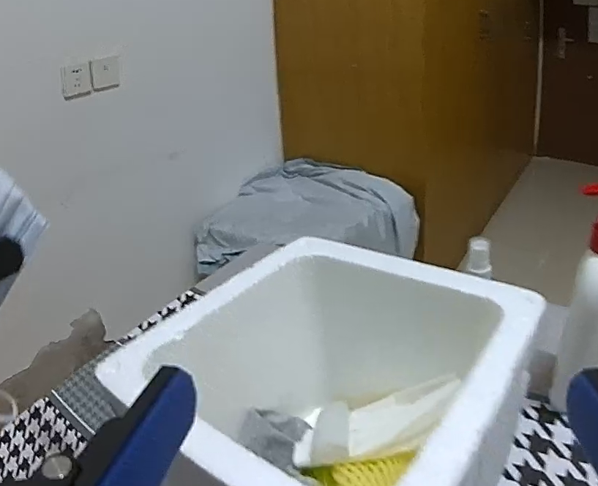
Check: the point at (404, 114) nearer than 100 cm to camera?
no
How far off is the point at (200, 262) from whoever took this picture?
The point at (200, 262) sits about 138.7 cm away.
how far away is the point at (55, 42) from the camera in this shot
The camera is 93.2 cm from the point at (55, 42).
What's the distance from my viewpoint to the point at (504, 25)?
Looks like 201.3 cm.
